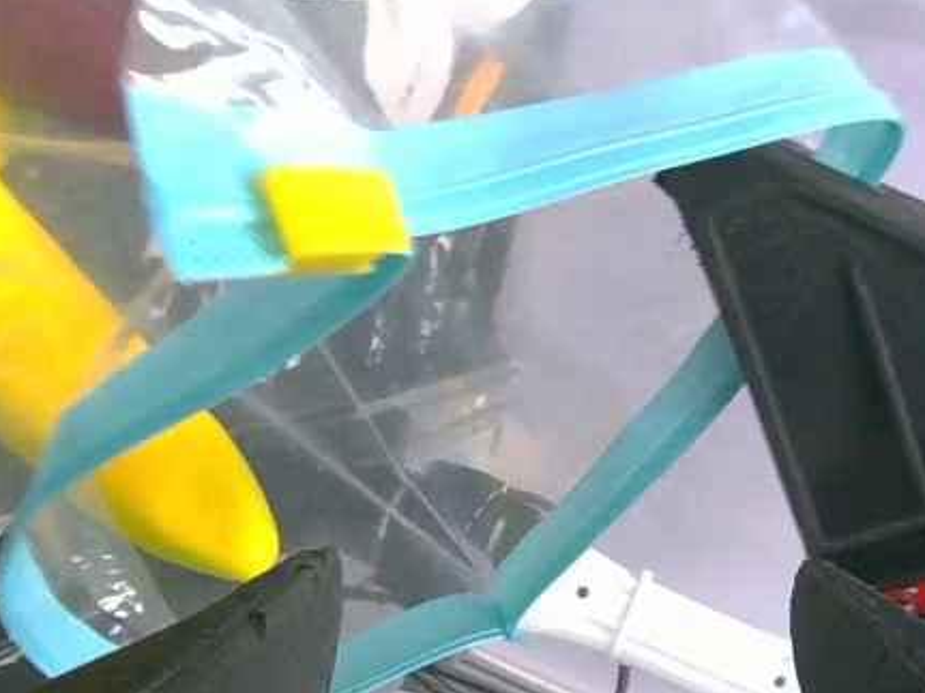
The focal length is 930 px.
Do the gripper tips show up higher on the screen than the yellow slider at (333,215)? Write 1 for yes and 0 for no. 0
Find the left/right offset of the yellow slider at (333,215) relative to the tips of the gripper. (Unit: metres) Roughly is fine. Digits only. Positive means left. 0.03
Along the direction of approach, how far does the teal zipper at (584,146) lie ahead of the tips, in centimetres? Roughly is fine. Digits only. 4
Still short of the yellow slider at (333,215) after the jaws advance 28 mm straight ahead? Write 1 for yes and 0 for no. 0
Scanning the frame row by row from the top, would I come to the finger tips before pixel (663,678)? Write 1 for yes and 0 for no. 1
